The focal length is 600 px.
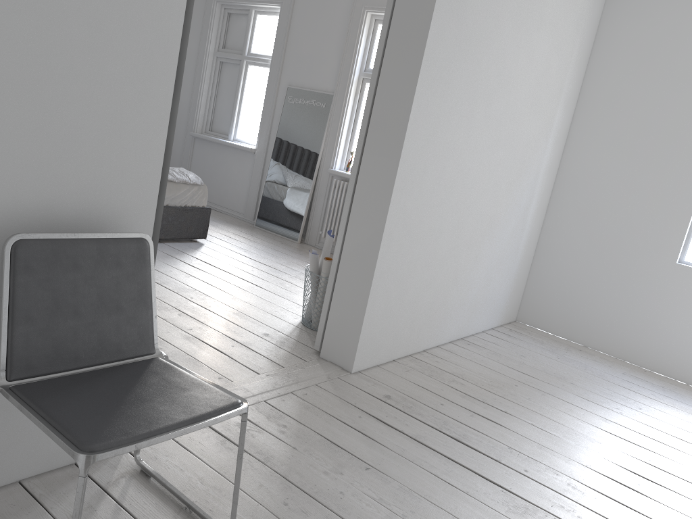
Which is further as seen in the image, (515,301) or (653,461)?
(515,301)

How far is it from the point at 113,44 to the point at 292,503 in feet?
4.93

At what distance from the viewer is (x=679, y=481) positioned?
272cm

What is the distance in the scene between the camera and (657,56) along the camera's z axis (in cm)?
426

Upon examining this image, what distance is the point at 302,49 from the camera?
624cm

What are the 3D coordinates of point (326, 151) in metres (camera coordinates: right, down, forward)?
(-0.20, -1.07, 6.07)

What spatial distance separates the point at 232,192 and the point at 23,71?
5.50 m

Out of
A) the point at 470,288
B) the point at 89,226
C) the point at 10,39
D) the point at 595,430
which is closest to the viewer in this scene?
the point at 10,39

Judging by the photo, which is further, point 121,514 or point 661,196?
point 661,196

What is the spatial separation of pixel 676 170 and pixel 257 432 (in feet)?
11.5

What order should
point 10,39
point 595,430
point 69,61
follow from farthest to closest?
point 595,430 > point 69,61 > point 10,39

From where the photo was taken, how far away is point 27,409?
137 cm

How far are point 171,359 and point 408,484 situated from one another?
1280 mm

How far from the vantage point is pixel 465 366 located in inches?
142

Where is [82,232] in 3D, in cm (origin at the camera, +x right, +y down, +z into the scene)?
(-71, -7, 162)

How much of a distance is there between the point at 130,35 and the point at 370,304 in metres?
1.81

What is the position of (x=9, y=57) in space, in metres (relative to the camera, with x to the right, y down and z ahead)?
(-0.81, -0.48, 1.45)

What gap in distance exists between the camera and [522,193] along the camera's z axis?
4.27 meters

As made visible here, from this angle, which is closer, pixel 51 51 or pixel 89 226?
pixel 51 51

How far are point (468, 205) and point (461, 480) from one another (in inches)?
70.6

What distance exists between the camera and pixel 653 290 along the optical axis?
4.33 meters

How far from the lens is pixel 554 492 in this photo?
238 cm

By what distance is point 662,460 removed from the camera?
2.89 m
